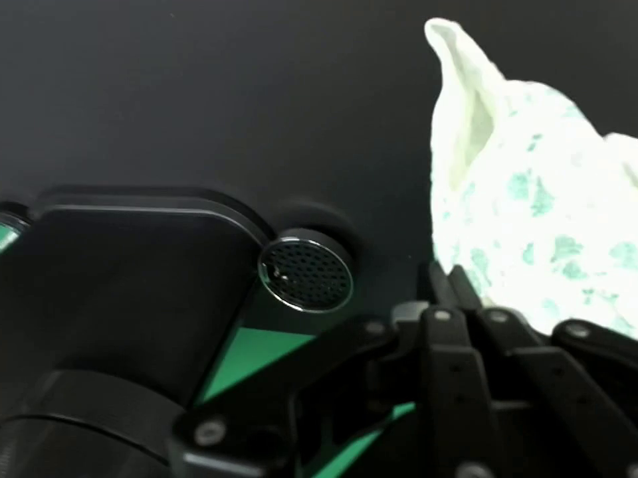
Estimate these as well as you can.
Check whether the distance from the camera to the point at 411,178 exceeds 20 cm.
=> yes
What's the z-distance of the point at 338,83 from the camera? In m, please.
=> ~0.362 m
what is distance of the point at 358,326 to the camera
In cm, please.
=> ~11.9 cm
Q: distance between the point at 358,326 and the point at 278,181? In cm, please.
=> ~32.5 cm
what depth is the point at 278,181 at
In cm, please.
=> ~43.3 cm
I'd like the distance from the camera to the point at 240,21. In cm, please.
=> ~35.2 cm
